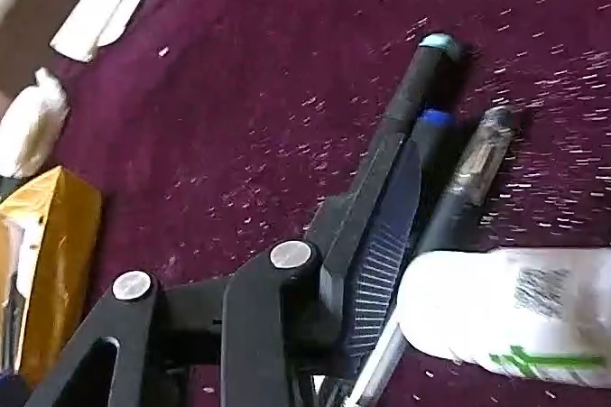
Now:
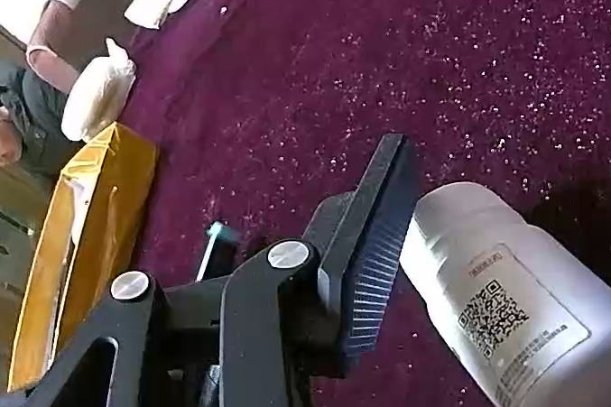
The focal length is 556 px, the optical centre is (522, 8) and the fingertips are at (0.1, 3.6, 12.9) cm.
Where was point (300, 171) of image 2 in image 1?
[271, 235]
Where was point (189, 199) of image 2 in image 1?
[145, 254]
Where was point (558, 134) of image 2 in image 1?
[541, 213]
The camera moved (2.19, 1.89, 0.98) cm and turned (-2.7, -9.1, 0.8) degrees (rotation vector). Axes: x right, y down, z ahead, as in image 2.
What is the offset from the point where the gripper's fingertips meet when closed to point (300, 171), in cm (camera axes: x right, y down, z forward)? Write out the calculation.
Same point in image 1: (271, 235)
Lens distortion: too large to triangulate
Estimated depth ~ 21.5 cm
Right of the camera ~ -9.5 cm
Down from the camera ~ 6.9 cm
From the fingertips = (right, down, depth) - fingertips = (-9.5, 6.9, 21.5) - (0.1, 3.6, 12.9) = (-9.6, 3.3, 8.6) cm
Between the fingers? no
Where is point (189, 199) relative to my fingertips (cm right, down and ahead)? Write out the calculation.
Same point in image 1: (145, 254)
Lens distortion: too large to triangulate
Estimated depth ~ 27.0 cm
Right of the camera ~ -19.6 cm
Down from the camera ~ 11.3 cm
From the fingertips = (right, down, depth) - fingertips = (-19.6, 11.3, 27.0) - (0.1, 3.6, 12.9) = (-19.7, 7.7, 14.1) cm
Between the fingers? no
